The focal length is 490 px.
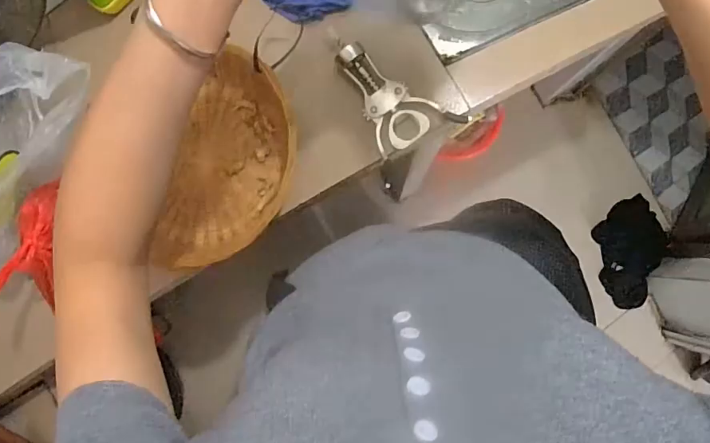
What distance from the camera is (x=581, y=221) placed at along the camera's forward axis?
134.0 cm

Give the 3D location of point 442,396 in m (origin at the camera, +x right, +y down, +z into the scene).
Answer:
(0.038, 0.083, 0.217)

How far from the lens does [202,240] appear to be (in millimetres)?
594

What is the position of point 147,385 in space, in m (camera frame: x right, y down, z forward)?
(-0.129, 0.099, 0.269)

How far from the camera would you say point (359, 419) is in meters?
0.206

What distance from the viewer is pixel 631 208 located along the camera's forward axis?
1.338 m

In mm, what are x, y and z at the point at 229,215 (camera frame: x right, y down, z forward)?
(-155, -6, 594)

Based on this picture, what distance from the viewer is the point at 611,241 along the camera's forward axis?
132.8cm

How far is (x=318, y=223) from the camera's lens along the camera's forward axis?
1.419 meters

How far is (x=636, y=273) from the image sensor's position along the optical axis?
1.309 metres

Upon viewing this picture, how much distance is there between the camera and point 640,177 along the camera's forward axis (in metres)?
1.328

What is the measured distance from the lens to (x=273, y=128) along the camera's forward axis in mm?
600
